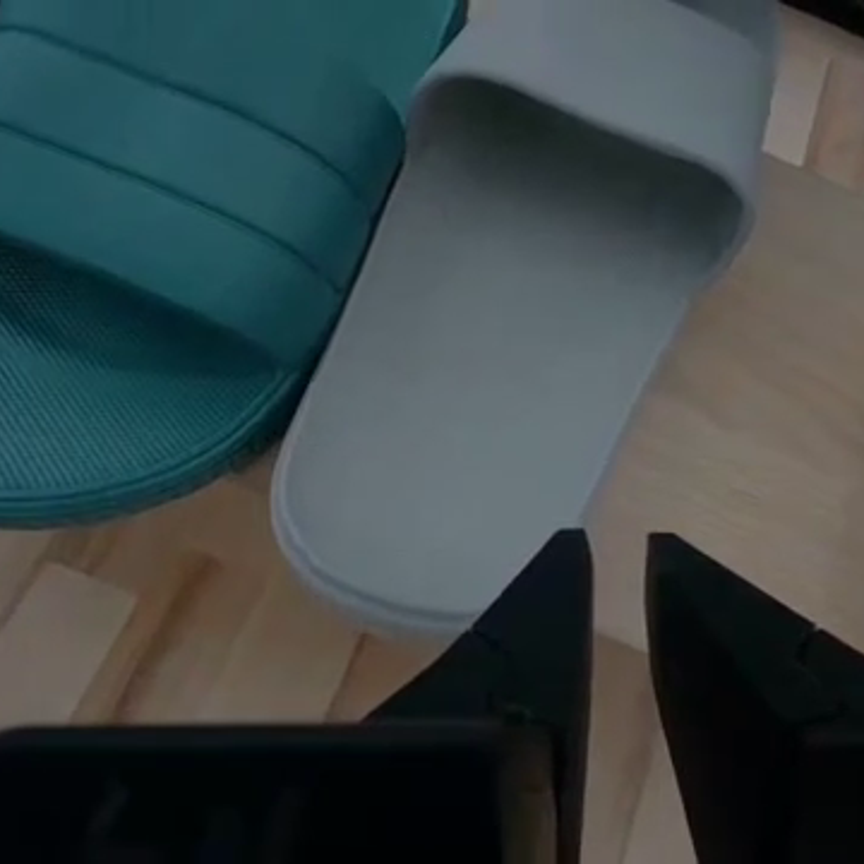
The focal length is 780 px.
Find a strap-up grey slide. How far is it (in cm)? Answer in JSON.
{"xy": [570, 212], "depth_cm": 22.8}
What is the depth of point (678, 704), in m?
0.088
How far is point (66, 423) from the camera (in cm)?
18.4
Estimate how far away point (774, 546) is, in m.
0.233
